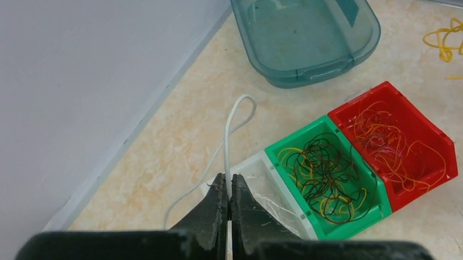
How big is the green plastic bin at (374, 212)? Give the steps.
True size ~ 18.0 cm
Opposite edges: (300, 130), (362, 230)
Size in the image = sqrt((362 - 300)**2 + (230 - 130)**2) = 118 px
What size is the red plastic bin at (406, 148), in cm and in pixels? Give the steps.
True size ~ 17.9 cm
Opposite edges: (366, 92), (431, 189)
Size in the image = sqrt((431 - 366)**2 + (189 - 92)**2) = 117 px
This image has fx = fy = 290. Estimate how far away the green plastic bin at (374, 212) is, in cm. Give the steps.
Depth = focal length * true size / size in the image = 290 * 18.0 / 118 = 44.2 cm
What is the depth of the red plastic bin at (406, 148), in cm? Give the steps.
Depth = focal length * true size / size in the image = 290 * 17.9 / 117 = 44.4 cm
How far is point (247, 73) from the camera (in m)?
0.647
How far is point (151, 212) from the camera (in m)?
0.555
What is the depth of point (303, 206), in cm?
42.3
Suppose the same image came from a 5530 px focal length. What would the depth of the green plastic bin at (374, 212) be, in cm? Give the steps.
Depth = focal length * true size / size in the image = 5530 * 18.0 / 118 = 843.6 cm
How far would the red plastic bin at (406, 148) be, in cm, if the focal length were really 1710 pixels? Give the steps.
Depth = focal length * true size / size in the image = 1710 * 17.9 / 117 = 261.6 cm
